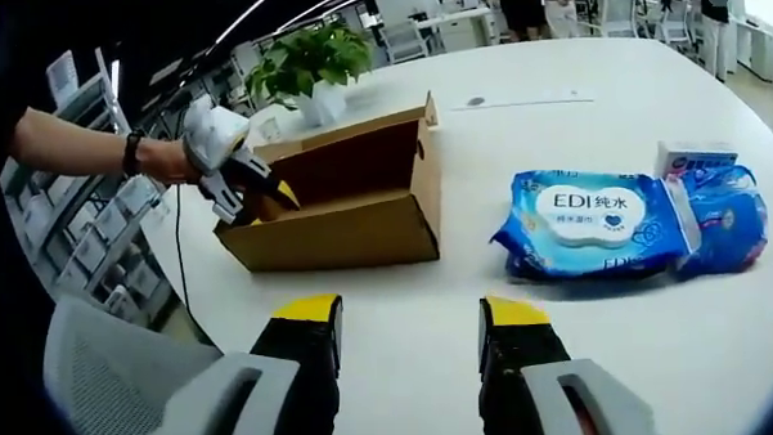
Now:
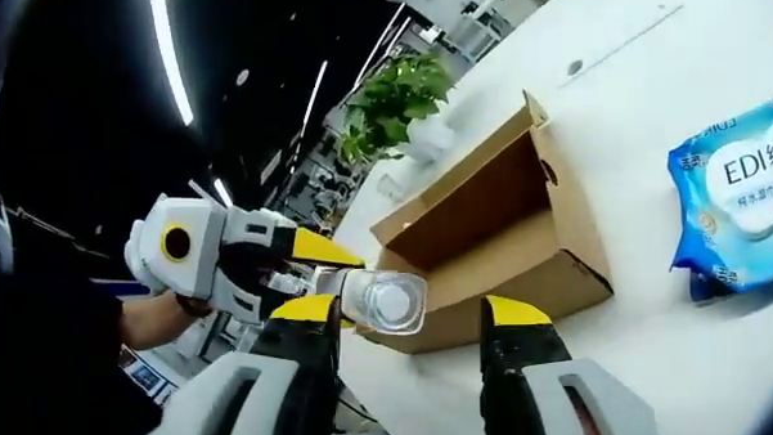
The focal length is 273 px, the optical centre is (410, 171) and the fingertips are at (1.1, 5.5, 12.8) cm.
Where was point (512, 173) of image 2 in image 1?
[389, 145]
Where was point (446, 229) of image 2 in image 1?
[314, 171]
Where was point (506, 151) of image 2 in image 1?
[392, 127]
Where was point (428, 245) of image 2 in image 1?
[294, 180]
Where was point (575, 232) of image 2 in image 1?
[425, 196]
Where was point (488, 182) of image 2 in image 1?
[365, 145]
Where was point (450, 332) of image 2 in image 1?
[293, 249]
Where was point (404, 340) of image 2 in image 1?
[249, 248]
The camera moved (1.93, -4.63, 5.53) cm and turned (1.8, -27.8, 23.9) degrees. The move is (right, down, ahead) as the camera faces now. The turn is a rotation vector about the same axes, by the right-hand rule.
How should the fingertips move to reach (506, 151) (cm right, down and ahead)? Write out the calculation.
In image 1: (392, 127)
Lens distortion: small
Corrected for the turn = (392, 127) rotated by (-1.8, 27.8, -23.9) degrees = (511, 116)
Parallax in y = 116 - 151 = -35 px
Pixels from centre = 116 - 171 = -55 px
Depth = (focal length × move down - pixels from centre × move ahead) / parallax = (273 × (-4.63) - (-55) × 5.53) / (-35) = (-1263.99 - (-304.15)) / (-35) = -959.84 / (-35) = 27.4 cm
Right of the camera ≈ 10.1 cm
Down from the camera ≈ -2.1 cm
From the fingertips = (right, down, depth) - fingertips = (10.1, -2.1, 27.4) - (1.1, 5.5, 12.8) = (9.0, -7.6, 14.6) cm
Is that point where the fingertips would close? no
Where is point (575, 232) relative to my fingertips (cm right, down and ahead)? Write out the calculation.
In image 1: (425, 196)
Lens distortion: too large to triangulate
Depth ≈ 15.8 cm
Right of the camera ≈ 11.3 cm
Down from the camera ≈ 4.2 cm
From the fingertips = (right, down, depth) - fingertips = (11.3, 4.2, 15.8) - (1.1, 5.5, 12.8) = (10.2, -1.3, 3.0) cm
Is that point where the fingertips would close? no
